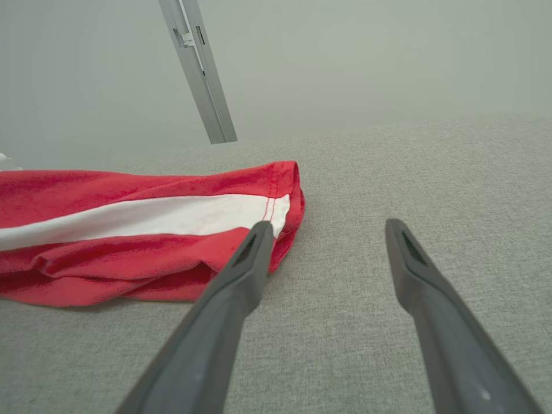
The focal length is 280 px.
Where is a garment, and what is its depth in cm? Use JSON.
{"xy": [72, 237], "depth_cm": 19.6}
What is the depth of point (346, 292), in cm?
18.8
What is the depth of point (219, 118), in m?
0.704
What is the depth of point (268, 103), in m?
0.684
